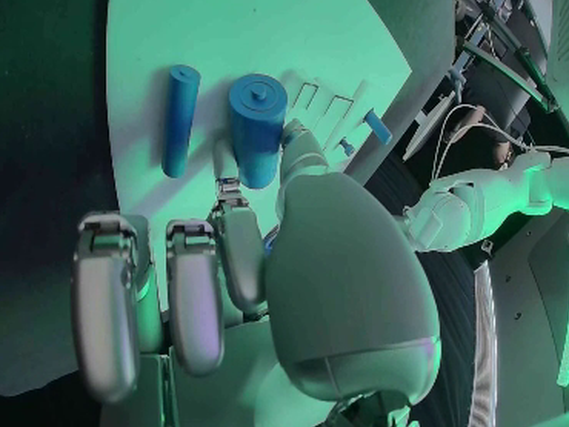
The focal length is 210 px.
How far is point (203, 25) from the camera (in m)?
0.077
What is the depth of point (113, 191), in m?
0.104
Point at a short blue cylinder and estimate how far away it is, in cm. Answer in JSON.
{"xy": [257, 103], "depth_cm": 10.5}
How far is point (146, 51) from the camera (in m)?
0.069
